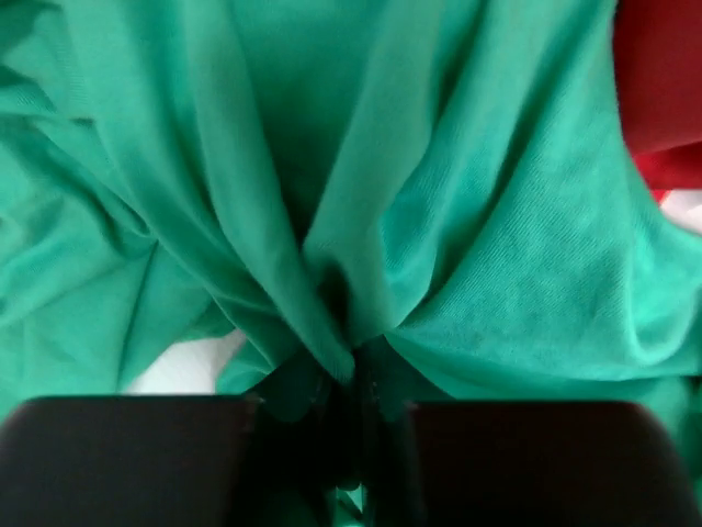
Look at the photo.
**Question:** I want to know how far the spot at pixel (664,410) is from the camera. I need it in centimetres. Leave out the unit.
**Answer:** 15.5

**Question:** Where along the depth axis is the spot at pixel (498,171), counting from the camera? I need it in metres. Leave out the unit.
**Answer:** 0.110

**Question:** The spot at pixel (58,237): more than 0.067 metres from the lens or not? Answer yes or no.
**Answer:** Yes

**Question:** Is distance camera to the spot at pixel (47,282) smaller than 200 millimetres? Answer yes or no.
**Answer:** Yes

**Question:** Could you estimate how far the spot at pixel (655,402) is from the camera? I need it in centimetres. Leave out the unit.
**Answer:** 15.4

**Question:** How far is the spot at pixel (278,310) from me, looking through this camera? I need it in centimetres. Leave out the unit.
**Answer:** 11.9

